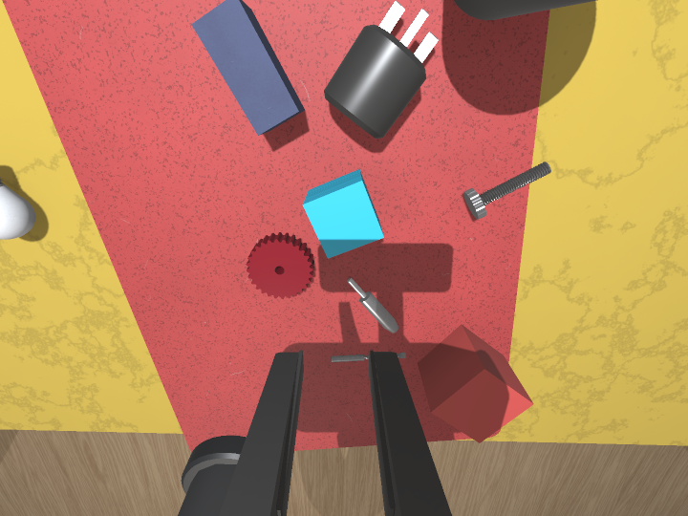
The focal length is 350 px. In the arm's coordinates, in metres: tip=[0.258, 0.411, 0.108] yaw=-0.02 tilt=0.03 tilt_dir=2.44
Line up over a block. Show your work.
Block: pixel (343, 214)
Spot straight below the gripper: (341, 222)
Error right in the image ≈ 0.001 m
Error up in the image ≈ 0.004 m
Image right, in the arm's axes = (cos(yaw), sin(yaw)) = (cos(-0.02), sin(-0.02)) = (1.000, -0.020)
Image up, in the arm's axes = (-sin(yaw), cos(yaw)) = (0.020, 1.000)
Move = error right × image right + error up × image up = 0.001 × (1.000, -0.020) + 0.004 × (0.020, 1.000) = (0.001, 0.004) m
New position = tip + move = (0.258, 0.411) + (0.001, 0.004) = (0.259, 0.415) m
Distance to move = √(0.001² + 0.004²) = 0.004 m
Already lined up (within 0.02 m)? 0.004 < 0.02, so yes
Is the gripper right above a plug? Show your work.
Plug: pixel (375, 308)
Spot straight below the gripper: (341, 222)
Error right in the image ≈ 0.023 m
Error up in the image ≈ -0.072 m
Image right, in the arm's axes = (cos(yaw), sin(yaw)) = (cos(-0.02), sin(-0.02)) = (1.000, -0.020)
Image up, in the arm's axes = (-sin(yaw), cos(yaw)) = (0.020, 1.000)
Move = error right × image right + error up × image up = 0.023 × (1.000, -0.020) + (-0.072) × (0.020, 1.000) = (0.022, -0.072) m
New position = tip + move = (0.258, 0.411) + (0.022, -0.072) = (0.280, 0.339) m
Distance to move = √(0.022² + (-0.072)²) = 0.075 m
Lined up (within 0.02 m)? 0.075 ≥ 0.02, so no
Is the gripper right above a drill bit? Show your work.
Drill bit: pixel (357, 357)
Spot straight below the gripper: (341, 222)
Error right in the image ≈ 0.013 m
Error up in the image ≈ -0.121 m
Image right, in the arm's axes = (cos(yaw), sin(yaw)) = (cos(-0.02), sin(-0.02)) = (1.000, -0.020)
Image up, in the arm's axes = (-sin(yaw), cos(yaw)) = (0.020, 1.000)
Move = error right × image right + error up × image up = 0.013 × (1.000, -0.020) + (-0.121) × (0.020, 1.000) = (0.011, -0.121) m
New position = tip + move = (0.258, 0.411) + (0.011, -0.121) = (0.269, 0.290) m
Distance to move = √(0.011² + (-0.121)²) = 0.121 m
Lined up (within 0.02 m)? 0.121 ≥ 0.02, so no
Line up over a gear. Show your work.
Gear: pixel (283, 256)
Spot straight below the gripper: (341, 222)
Error right in the image ≈ -0.037 m
Error up in the image ≈ -0.031 m
Image right, in the arm's axes = (cos(yaw), sin(yaw)) = (cos(-0.02), sin(-0.02)) = (1.000, -0.020)
Image up, in the arm's axes = (-sin(yaw), cos(yaw)) = (0.020, 1.000)
Move = error right × image right + error up × image up = -0.037 × (1.000, -0.020) + (-0.031) × (0.020, 1.000) = (-0.038, -0.030) m
New position = tip + move = (0.258, 0.411) + (-0.038, -0.030) = (0.220, 0.381) m
Distance to move = √((-0.038)² + (-0.030)²) = 0.048 m
Already lined up (within 0.02 m)? 0.048 ≥ 0.02, so no
